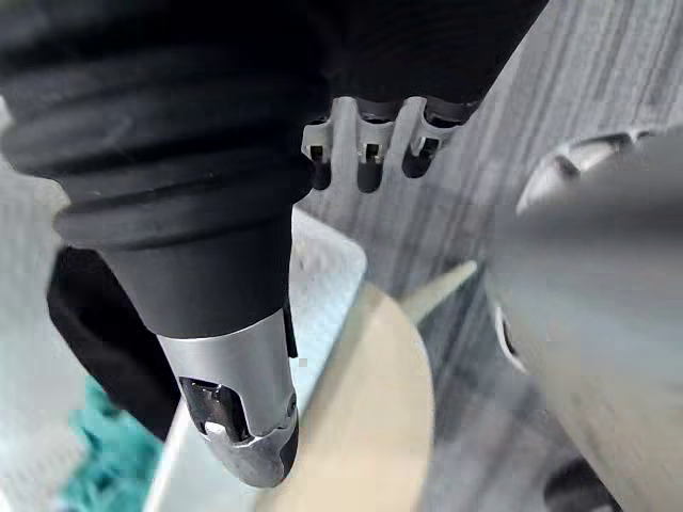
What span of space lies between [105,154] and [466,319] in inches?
23.96

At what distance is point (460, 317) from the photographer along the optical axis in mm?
584

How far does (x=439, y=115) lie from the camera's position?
0.348 ft

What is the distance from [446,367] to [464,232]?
255mm

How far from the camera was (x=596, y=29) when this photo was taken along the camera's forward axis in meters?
0.44

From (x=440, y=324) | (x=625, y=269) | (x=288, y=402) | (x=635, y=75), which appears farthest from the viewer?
(x=440, y=324)

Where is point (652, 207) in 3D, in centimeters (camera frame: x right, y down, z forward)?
(13.3, -2.5, 13.3)

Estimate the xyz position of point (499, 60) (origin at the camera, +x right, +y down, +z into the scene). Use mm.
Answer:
(37, -46, 71)

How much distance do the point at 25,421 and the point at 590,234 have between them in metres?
0.43

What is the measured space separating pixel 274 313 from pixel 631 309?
0.458 feet

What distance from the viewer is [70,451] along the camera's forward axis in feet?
0.97

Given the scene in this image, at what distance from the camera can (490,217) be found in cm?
53.3

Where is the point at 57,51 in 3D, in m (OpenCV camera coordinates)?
(-0.032, -0.025, 0.037)

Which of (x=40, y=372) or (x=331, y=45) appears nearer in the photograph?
(x=331, y=45)

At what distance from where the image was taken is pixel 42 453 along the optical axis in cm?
28.4

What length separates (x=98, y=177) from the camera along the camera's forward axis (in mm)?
46

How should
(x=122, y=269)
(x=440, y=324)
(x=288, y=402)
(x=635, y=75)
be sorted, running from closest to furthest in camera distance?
(x=122, y=269)
(x=288, y=402)
(x=635, y=75)
(x=440, y=324)

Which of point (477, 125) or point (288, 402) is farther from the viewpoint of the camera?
point (477, 125)

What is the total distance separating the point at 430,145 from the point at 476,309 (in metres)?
0.49

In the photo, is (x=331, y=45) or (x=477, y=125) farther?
(x=477, y=125)

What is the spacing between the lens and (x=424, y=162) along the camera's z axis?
0.16 meters

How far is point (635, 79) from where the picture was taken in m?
0.43

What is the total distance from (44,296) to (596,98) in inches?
26.69
